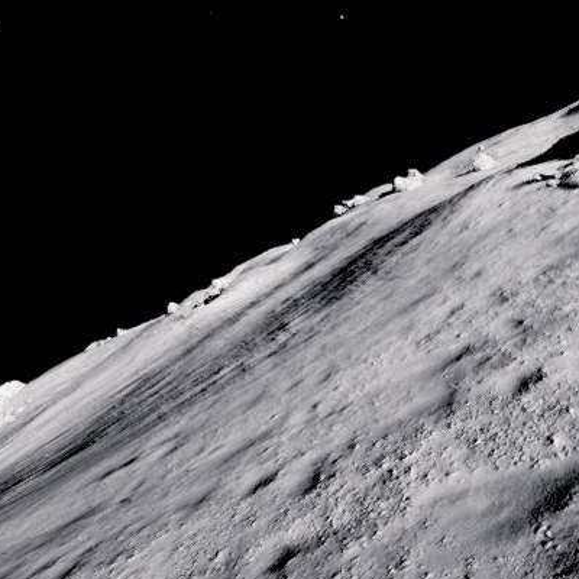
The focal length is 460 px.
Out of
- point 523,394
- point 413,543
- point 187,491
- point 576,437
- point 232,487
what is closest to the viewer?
point 413,543

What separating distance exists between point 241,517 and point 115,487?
552 centimetres

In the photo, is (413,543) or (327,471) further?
(327,471)

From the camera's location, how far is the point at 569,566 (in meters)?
3.47

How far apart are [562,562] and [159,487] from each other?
754cm

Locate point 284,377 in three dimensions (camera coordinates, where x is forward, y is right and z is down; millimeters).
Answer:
(12364, -130, 2288)

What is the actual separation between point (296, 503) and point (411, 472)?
158 centimetres

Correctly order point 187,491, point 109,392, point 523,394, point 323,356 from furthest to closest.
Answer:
point 109,392 → point 323,356 → point 187,491 → point 523,394

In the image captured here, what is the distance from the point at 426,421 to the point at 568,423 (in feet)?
6.06

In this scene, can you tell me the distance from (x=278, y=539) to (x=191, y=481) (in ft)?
11.5

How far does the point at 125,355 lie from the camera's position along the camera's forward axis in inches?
1781

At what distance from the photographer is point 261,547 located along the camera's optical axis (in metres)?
5.59

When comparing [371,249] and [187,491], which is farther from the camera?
[371,249]

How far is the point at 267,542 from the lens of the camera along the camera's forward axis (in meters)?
5.65

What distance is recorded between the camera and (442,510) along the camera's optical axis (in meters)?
4.82

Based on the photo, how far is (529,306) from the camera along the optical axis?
8.89 m

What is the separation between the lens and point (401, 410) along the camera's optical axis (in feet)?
24.1

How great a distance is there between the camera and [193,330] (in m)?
41.5

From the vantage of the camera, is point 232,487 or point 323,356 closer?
point 232,487

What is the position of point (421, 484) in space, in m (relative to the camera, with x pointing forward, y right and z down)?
(5.38, 1.50, 2.20)

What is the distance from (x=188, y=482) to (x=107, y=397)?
27701 millimetres

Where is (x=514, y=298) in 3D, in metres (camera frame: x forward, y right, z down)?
(9.52, 4.62, 0.18)

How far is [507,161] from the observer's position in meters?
65.3
